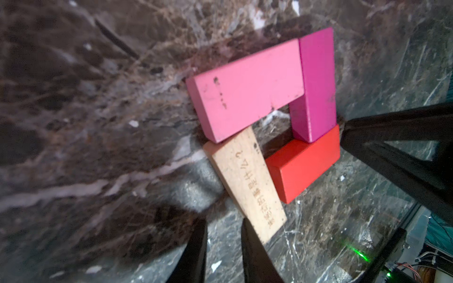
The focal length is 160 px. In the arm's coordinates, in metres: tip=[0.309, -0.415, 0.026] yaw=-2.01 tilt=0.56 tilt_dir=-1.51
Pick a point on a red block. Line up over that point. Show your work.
Red block: pixel (304, 164)
Spot straight below the gripper: (217, 219)
Offset right in the image ≈ 0.057 m
Offset up in the image ≈ 0.030 m
Image right, in the arm's axes = (cos(yaw), sin(yaw)) = (cos(-2.01), sin(-2.01)) = (-0.425, -0.905)
Image up, in the arm's axes = (-sin(yaw), cos(yaw)) = (0.905, -0.425)
Move = offset right · image right + offset up · image up = 0.057 · (-0.425, -0.905) + 0.030 · (0.905, -0.425) = (0.003, -0.064) m
New position = tip + move = (0.309, -0.415) + (0.003, -0.064) = (0.312, -0.479) m
Distance to move = √(0.003² + (-0.064)²) = 0.064 m
Lined up to begin with (within 0.02 m)? 0.064 ≥ 0.02, so no
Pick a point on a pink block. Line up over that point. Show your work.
Pink block: pixel (247, 90)
Spot straight below the gripper: (217, 219)
Offset right in the image ≈ 0.007 m
Offset up in the image ≈ 0.074 m
Image right, in the arm's axes = (cos(yaw), sin(yaw)) = (cos(-2.01), sin(-2.01)) = (-0.425, -0.905)
Image up, in the arm's axes = (-sin(yaw), cos(yaw)) = (0.905, -0.425)
Move = offset right · image right + offset up · image up = 0.007 · (-0.425, -0.905) + 0.074 · (0.905, -0.425) = (0.064, -0.038) m
New position = tip + move = (0.309, -0.415) + (0.064, -0.038) = (0.373, -0.453) m
Distance to move = √(0.064² + (-0.038)²) = 0.074 m
Lined up to begin with (within 0.02 m)? 0.074 ≥ 0.02, so no
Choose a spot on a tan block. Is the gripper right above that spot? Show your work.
Tan block: pixel (247, 181)
Spot straight below the gripper: (217, 219)
Offset right in the image ≈ 0.011 m
Offset up in the image ≈ 0.029 m
Image right, in the arm's axes = (cos(yaw), sin(yaw)) = (cos(-2.01), sin(-2.01)) = (-0.425, -0.905)
Image up, in the arm's axes = (-sin(yaw), cos(yaw)) = (0.905, -0.425)
Move = offset right · image right + offset up · image up = 0.011 · (-0.425, -0.905) + 0.029 · (0.905, -0.425) = (0.022, -0.022) m
New position = tip + move = (0.309, -0.415) + (0.022, -0.022) = (0.331, -0.437) m
Distance to move = √(0.022² + (-0.022)²) = 0.031 m
Lined up (within 0.02 m)? 0.031 ≥ 0.02, so no
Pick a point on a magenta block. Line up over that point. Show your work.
Magenta block: pixel (315, 85)
Spot straight below the gripper: (217, 219)
Offset right in the image ≈ 0.056 m
Offset up in the image ≈ 0.077 m
Image right, in the arm's axes = (cos(yaw), sin(yaw)) = (cos(-2.01), sin(-2.01)) = (-0.425, -0.905)
Image up, in the arm's axes = (-sin(yaw), cos(yaw)) = (0.905, -0.425)
Move = offset right · image right + offset up · image up = 0.056 · (-0.425, -0.905) + 0.077 · (0.905, -0.425) = (0.046, -0.083) m
New position = tip + move = (0.309, -0.415) + (0.046, -0.083) = (0.355, -0.498) m
Distance to move = √(0.046² + (-0.083)²) = 0.095 m
Lined up to begin with (within 0.02 m)? 0.095 ≥ 0.02, so no
